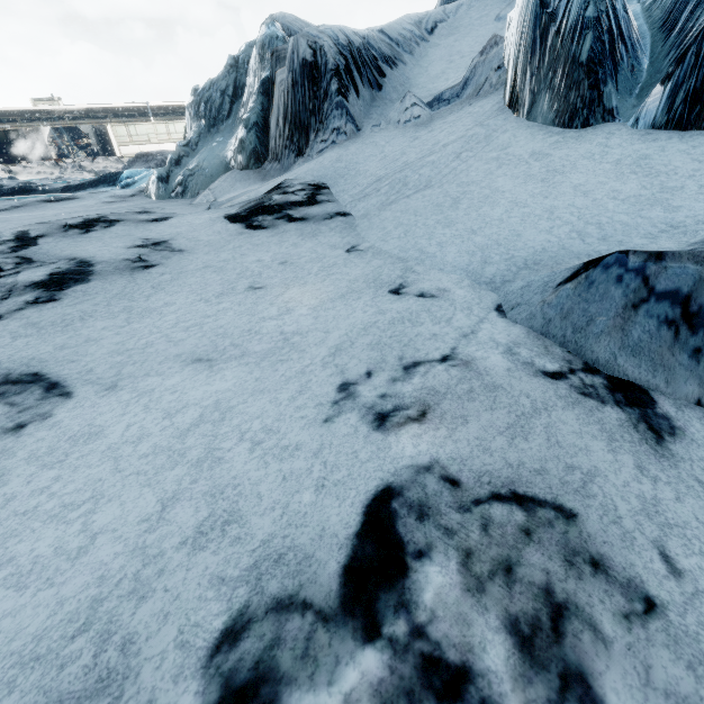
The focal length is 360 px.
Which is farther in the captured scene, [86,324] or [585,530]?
[86,324]

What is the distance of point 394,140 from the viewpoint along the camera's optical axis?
6.74 meters

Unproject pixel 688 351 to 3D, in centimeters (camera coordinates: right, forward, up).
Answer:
(155, 165, 0)

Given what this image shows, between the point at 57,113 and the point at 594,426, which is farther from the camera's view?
the point at 57,113

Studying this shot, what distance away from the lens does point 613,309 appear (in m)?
1.77

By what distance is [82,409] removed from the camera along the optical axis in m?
1.78

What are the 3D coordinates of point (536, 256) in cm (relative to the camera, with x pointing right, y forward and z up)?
(140, 272, 72)

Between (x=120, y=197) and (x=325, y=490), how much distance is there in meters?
13.9

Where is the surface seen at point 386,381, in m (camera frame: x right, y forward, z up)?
(0.17, 1.76, -0.15)

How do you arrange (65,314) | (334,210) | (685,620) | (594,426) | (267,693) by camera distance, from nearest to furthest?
(267,693) → (685,620) → (594,426) → (65,314) → (334,210)

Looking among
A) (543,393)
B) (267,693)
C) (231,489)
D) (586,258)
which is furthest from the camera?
(586,258)

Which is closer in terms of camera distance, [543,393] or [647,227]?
[543,393]

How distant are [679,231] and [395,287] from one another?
192 cm

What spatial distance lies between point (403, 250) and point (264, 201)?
9.81 feet

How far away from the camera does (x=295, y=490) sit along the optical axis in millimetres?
1260

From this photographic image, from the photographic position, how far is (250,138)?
958cm

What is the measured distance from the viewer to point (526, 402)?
1540 millimetres

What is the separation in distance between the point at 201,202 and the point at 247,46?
725cm

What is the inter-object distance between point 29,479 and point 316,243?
3.31 metres

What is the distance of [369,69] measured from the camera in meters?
8.32

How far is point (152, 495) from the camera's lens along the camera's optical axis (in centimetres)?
133

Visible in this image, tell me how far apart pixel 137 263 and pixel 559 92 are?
5.22 metres

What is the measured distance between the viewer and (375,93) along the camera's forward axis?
829cm
